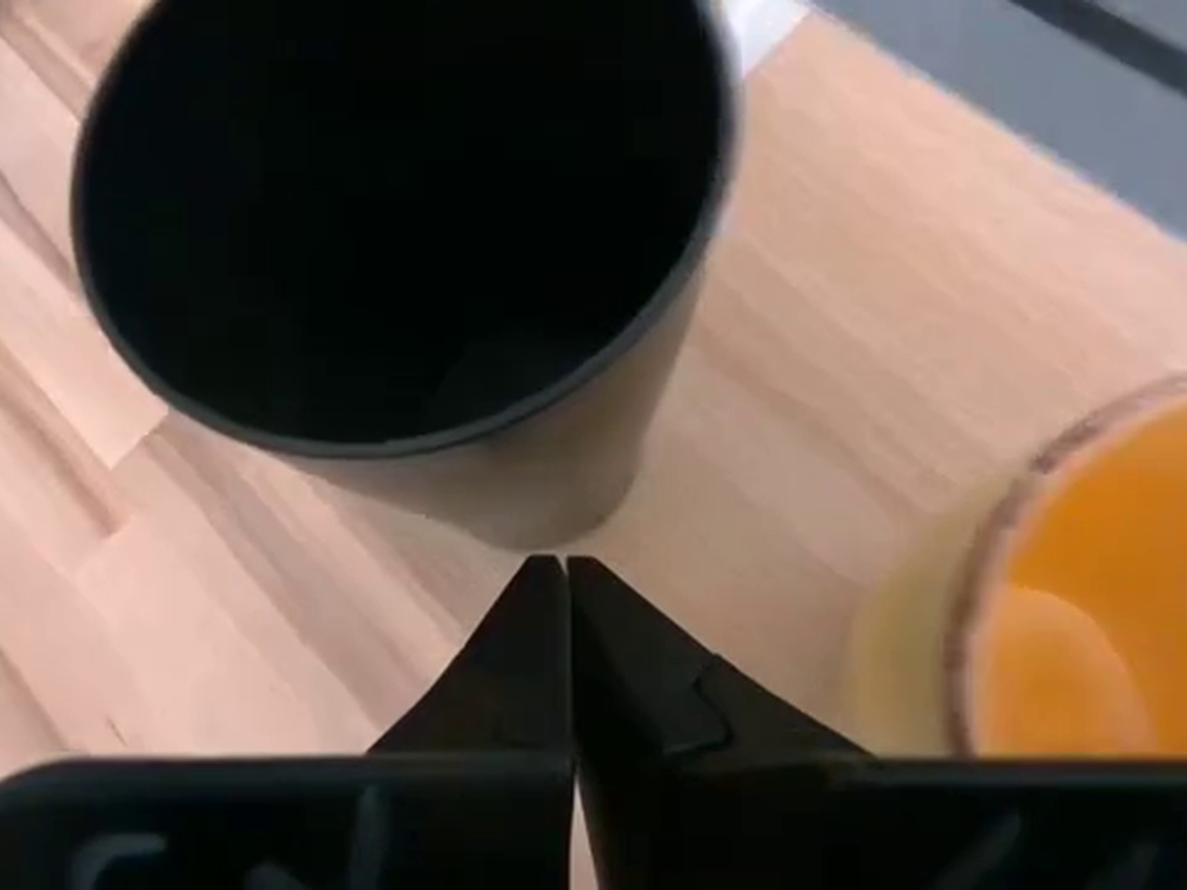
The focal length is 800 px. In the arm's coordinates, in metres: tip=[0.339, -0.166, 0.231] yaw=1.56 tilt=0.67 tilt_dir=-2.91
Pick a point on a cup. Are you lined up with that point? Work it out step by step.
Cup: pixel (1079, 629)
Spot straight below the gripper: (631, 655)
Offset right in the picture ≈ 0.098 m
Offset up in the picture ≈ -0.001 m
Picture right, in the arm's axes = (cos(yaw), sin(yaw)) = (cos(1.56), sin(1.56)) = (0.011, 1.000)
Picture up, in the arm's axes = (-sin(yaw), cos(yaw)) = (-1.000, 0.011)
Move = offset right · picture right + offset up · picture up = 0.098 · (0.011, 1.000) + (-0.001) · (-1.000, 0.011) = (0.002, 0.098) m
New position = tip + move = (0.339, -0.166) + (0.002, 0.098) = (0.341, -0.068) m
Length of the move = √(0.002² + 0.098²) = 0.098 m
Lined up (within 0.02 m)? 0.098 ≥ 0.02, so no
